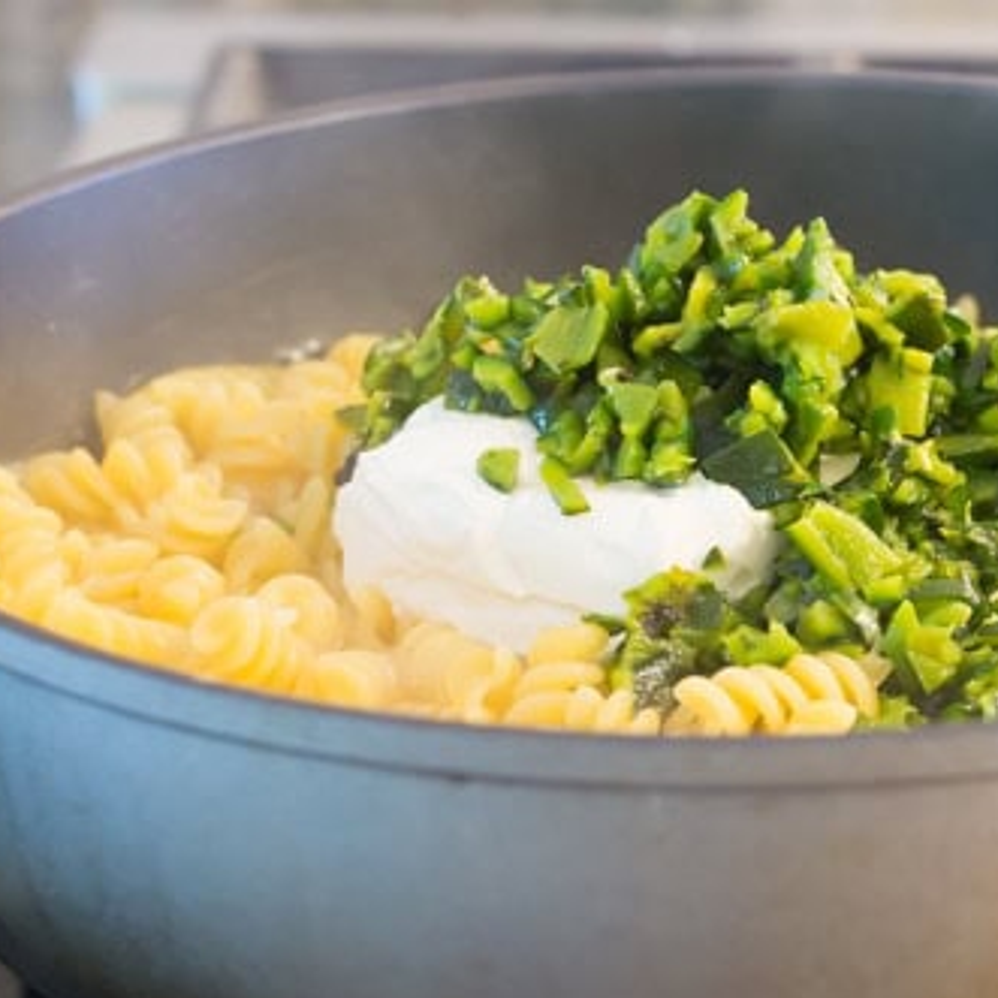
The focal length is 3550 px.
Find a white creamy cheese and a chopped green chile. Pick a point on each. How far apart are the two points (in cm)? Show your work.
White creamy cheese: pixel (523, 532), depth ~ 57.8 cm
Chopped green chile: pixel (918, 489), depth ~ 58.9 cm
Offset across the image ~ 6.5 cm
Depth offset = 58.9 - 57.8 = 1.1 cm
Distance = sqrt(offset across the image**2 + depth offset**2) = sqrt(6.5**2 + 1.1**2) = 6.6 cm
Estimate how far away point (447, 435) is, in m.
0.598
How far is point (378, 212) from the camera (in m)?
0.697
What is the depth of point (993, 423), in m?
0.607
